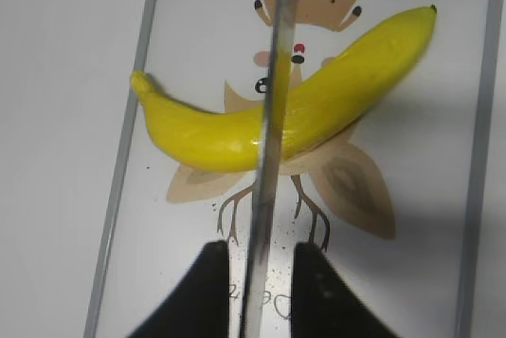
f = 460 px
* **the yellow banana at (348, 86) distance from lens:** 25.0 cm
